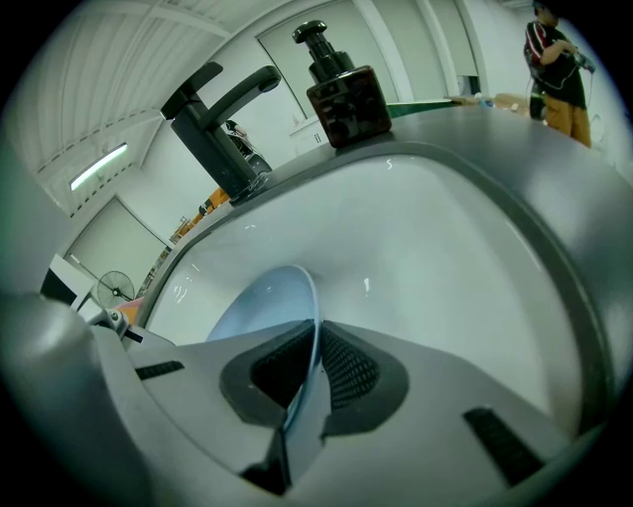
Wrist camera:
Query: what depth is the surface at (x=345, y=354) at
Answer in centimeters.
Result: 7.4 cm
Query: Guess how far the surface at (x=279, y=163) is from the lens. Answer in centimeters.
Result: 240.6 cm
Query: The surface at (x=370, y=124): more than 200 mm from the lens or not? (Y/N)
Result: N
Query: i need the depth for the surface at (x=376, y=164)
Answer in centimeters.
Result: 11.9 cm
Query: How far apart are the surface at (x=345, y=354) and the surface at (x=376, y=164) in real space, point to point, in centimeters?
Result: 15.0 cm
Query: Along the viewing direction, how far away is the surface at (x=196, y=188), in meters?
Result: 2.746 m
